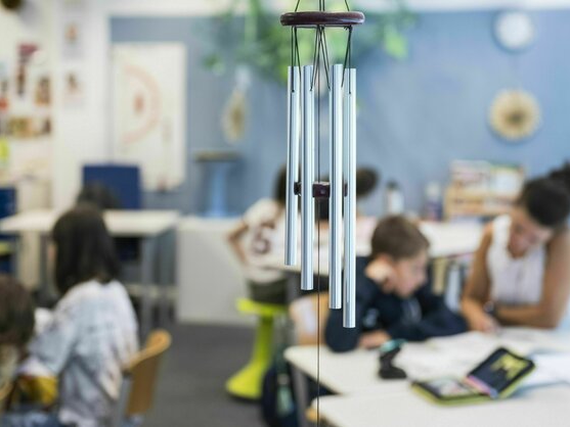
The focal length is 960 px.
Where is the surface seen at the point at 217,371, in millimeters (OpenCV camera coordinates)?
(-423, 993, 6064)

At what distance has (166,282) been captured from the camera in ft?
25.0

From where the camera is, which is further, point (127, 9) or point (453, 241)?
point (127, 9)

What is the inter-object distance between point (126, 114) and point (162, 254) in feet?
4.12

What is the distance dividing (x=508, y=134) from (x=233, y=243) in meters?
2.64

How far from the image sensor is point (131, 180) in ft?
25.7

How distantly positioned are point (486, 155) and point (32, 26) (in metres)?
4.12

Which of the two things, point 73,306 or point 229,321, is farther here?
point 229,321

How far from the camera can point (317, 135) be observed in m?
2.01

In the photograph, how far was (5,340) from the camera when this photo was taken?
10.9 ft

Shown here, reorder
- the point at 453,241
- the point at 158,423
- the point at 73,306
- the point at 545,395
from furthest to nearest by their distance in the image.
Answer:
the point at 453,241 > the point at 158,423 > the point at 73,306 > the point at 545,395

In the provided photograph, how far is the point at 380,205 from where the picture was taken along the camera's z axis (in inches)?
299

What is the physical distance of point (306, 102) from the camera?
6.14ft

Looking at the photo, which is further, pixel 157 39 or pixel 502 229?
pixel 157 39

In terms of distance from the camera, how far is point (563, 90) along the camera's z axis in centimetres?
726

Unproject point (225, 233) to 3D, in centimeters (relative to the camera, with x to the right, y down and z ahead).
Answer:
(-45, 15, 729)

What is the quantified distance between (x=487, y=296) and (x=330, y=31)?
344cm

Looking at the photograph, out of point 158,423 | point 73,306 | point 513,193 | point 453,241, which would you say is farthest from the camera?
point 513,193

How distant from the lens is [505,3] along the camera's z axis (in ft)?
23.9

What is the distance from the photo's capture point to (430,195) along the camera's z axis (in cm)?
742

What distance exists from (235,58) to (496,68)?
2.07 meters

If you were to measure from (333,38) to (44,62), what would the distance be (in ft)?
9.44

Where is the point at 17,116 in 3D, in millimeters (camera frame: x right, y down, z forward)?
(-2363, -857, 8630)
